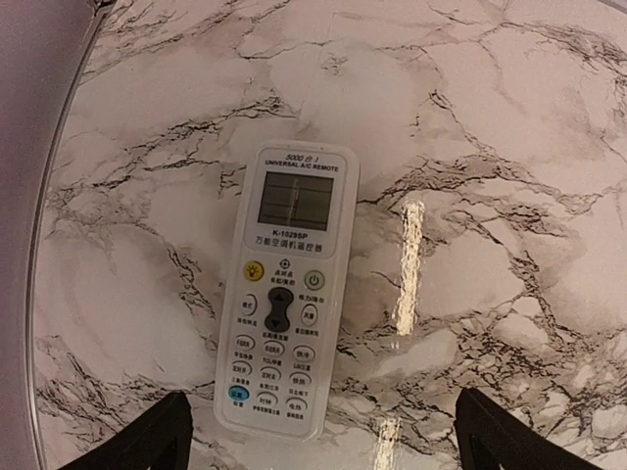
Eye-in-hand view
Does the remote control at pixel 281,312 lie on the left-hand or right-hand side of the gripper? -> Left
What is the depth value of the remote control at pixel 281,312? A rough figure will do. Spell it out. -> Thirteen centimetres
